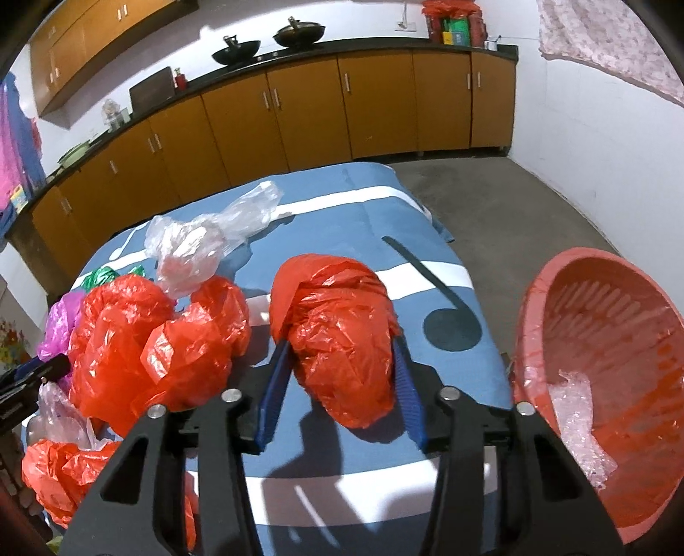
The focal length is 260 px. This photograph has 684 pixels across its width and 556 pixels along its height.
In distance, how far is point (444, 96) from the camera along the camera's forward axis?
1.191 meters

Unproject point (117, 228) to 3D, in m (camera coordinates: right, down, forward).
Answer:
(-1.731, -0.386, 1.476)

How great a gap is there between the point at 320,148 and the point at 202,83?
0.811 metres

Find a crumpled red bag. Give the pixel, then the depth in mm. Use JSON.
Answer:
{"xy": [338, 338], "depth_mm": 104}

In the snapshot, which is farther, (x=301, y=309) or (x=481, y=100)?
(x=481, y=100)

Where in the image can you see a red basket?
(599, 342)

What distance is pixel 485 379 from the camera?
12.4 cm

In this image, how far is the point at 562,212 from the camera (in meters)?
0.999

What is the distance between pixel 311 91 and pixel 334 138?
12.47 inches

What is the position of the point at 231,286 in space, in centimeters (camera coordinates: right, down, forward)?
(-7.1, 0.6, 16.2)

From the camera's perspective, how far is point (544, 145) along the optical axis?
3.559 feet

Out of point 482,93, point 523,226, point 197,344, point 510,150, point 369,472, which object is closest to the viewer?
point 369,472

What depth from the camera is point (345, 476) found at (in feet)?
0.330

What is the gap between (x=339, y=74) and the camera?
42.82 inches

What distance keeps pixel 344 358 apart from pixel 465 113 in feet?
5.735

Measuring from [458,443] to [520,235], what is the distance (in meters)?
1.169

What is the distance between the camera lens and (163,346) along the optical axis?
11.1 centimetres

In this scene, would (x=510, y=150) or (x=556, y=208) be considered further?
(x=510, y=150)

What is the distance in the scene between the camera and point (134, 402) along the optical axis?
9.5 cm
